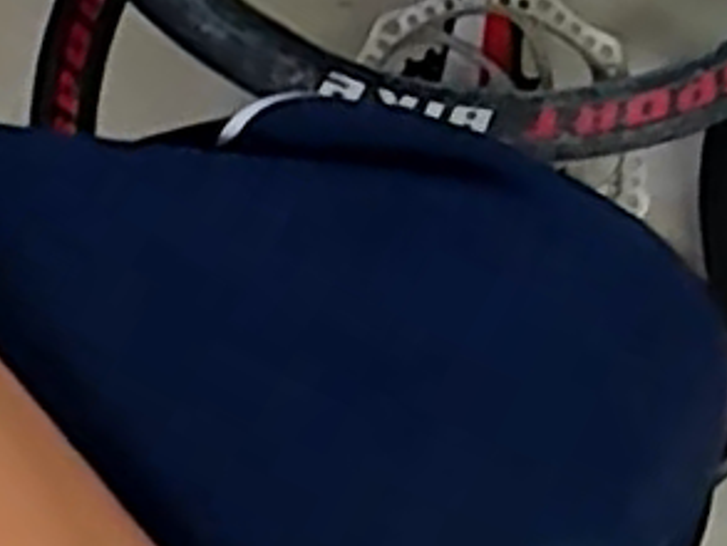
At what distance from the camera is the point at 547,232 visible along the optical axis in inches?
11.76

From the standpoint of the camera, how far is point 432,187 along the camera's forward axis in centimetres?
31.0

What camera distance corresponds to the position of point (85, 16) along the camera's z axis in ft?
2.311

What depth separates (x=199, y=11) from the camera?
603 mm

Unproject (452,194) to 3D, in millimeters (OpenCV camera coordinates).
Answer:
(19, -17, 308)

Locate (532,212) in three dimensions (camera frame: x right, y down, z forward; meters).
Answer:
(0.035, -0.013, 0.303)

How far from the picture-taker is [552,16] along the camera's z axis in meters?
0.677

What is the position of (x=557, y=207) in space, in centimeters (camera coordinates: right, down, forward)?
(4.1, -1.4, 30.7)

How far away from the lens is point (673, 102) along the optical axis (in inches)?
24.74

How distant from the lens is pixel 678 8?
842mm

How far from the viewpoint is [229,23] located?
605 mm

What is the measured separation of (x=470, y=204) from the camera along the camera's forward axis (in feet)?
0.999
